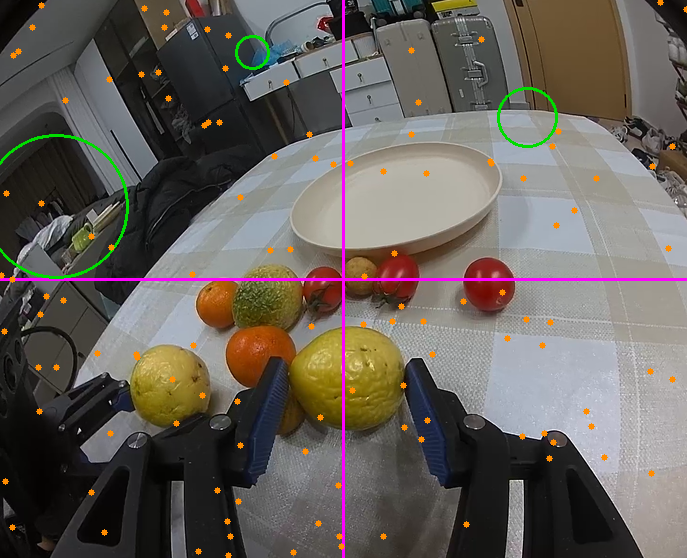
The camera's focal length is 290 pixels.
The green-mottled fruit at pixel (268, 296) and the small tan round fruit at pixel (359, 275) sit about 6 centimeters from each other.
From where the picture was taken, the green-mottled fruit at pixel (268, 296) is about 18 centimeters away.
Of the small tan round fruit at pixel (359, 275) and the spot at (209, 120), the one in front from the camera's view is the small tan round fruit at pixel (359, 275).
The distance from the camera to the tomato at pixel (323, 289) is 18 centimeters.
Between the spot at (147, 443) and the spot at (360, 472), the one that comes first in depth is the spot at (147, 443).
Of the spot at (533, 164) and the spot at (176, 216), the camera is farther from the spot at (176, 216).
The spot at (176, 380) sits 14 centimeters from the camera.
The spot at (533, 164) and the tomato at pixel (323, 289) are 27 centimeters apart.
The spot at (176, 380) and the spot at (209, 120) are 250 centimeters apart.
